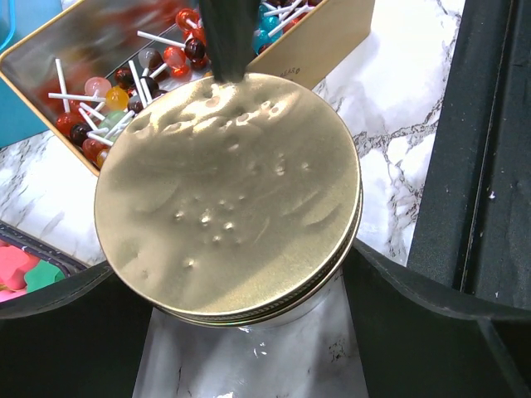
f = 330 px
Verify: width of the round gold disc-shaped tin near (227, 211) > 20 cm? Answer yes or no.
No
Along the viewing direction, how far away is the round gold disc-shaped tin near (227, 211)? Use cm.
It's about 9.3 cm away.
